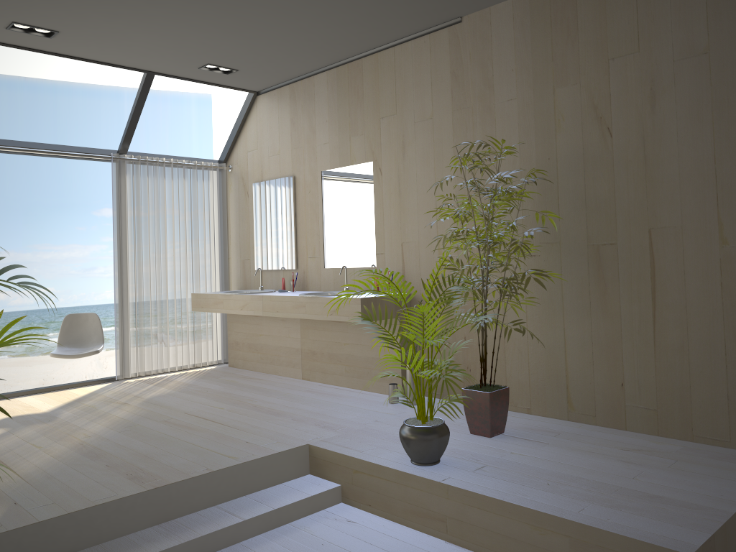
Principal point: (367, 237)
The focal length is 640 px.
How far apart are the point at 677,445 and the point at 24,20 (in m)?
4.85

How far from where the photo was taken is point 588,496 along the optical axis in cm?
272

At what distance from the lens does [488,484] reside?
2.91 metres

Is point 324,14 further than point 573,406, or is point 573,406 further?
point 324,14

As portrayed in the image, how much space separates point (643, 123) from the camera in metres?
3.63

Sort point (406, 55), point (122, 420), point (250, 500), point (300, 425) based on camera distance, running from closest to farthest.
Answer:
point (250, 500), point (300, 425), point (122, 420), point (406, 55)

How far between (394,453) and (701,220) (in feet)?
6.79

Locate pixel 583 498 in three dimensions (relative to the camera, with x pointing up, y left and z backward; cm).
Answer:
(-111, -92, -270)

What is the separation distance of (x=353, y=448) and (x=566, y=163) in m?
2.14

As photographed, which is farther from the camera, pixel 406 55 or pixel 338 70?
pixel 338 70

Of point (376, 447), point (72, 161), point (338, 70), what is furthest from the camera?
point (72, 161)

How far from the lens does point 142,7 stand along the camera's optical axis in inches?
165

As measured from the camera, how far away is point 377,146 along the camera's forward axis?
16.9ft

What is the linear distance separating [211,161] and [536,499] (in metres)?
5.04

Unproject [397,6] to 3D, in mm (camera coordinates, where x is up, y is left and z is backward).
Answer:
(1571, -202, -4312)

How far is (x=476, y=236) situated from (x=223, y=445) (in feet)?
6.24

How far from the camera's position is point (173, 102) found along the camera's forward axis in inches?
641

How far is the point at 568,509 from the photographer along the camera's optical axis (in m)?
2.59

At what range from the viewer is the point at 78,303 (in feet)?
49.4

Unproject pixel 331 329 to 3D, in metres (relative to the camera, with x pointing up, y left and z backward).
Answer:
(-0.77, 0.31, -5.36)

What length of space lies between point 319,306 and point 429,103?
1.75 metres

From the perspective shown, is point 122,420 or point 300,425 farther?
point 122,420

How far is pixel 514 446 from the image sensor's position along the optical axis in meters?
3.46
